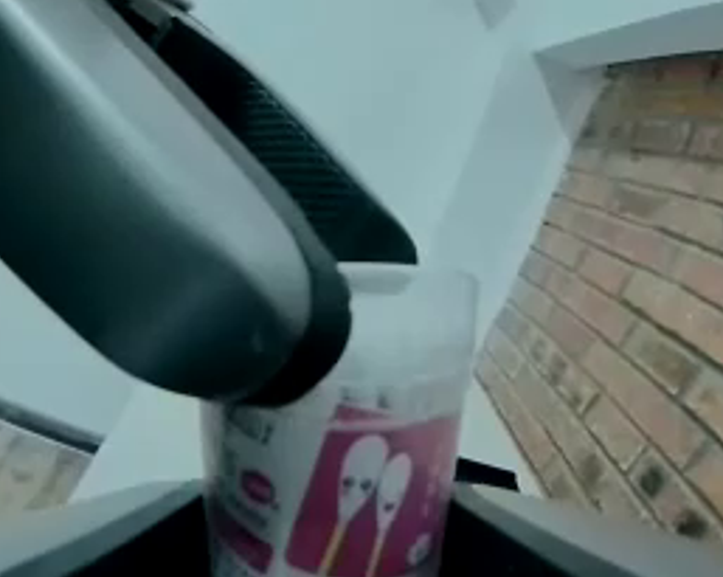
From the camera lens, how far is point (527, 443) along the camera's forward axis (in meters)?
0.68

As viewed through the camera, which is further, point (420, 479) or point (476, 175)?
point (476, 175)

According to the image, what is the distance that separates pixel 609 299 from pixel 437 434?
25.22 inches

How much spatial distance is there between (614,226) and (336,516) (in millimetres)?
712

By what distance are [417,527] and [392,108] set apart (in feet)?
2.96

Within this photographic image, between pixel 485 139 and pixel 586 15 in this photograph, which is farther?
pixel 485 139

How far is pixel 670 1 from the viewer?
15.65 inches

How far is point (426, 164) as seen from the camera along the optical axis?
915 mm

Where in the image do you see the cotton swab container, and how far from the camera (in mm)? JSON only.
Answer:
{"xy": [344, 485], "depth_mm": 74}

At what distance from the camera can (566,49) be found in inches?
25.80

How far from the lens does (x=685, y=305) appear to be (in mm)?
471

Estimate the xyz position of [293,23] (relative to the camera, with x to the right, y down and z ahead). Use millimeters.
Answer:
(-135, -552, 791)

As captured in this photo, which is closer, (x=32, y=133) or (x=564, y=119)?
(x=32, y=133)

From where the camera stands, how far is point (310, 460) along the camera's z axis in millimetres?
72

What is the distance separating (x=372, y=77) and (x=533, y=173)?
388 mm

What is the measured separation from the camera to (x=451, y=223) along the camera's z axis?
846 mm

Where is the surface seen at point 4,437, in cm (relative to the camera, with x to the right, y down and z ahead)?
(-109.4, 47.0, 102.2)

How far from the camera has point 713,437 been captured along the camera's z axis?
0.38 m
